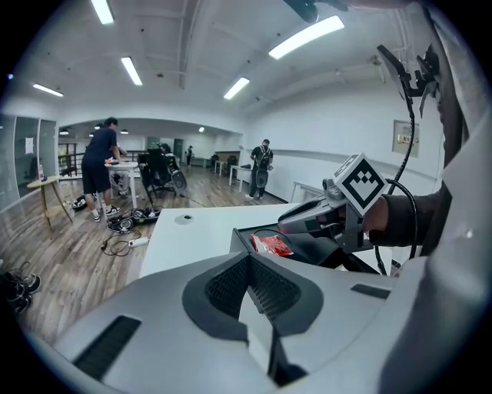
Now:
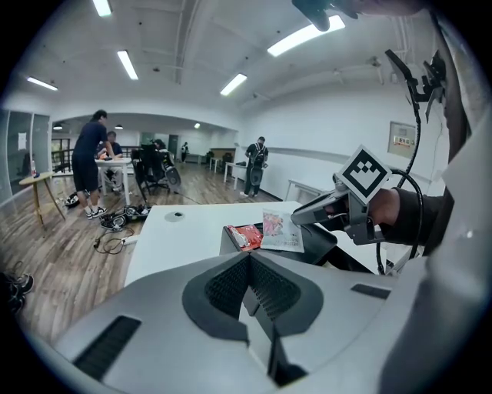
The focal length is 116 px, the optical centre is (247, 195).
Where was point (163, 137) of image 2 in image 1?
[168, 141]
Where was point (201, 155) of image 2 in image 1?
[205, 158]
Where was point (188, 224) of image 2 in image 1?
[197, 226]
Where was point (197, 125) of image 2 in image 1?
[201, 129]
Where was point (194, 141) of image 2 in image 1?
[199, 144]
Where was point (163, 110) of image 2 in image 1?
[168, 115]
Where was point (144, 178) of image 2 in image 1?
[151, 182]
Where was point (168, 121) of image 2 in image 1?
[173, 125]
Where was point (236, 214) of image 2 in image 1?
[241, 216]
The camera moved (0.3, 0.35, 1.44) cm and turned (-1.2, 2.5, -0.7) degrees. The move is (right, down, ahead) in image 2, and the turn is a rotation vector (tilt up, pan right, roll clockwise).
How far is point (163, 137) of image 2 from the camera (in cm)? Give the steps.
In image 1: (168, 141)
Lens distortion: too large to triangulate
Depth ≈ 374.7 cm
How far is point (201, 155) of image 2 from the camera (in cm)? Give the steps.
In image 1: (205, 158)
Lens distortion: small
Without the rotation = (205, 158) rotated by (1.2, -2.5, 0.7) degrees = (199, 154)
Parallax in x = 199 - 201 = -2 px, too small to triangulate
Depth ≈ 530.0 cm
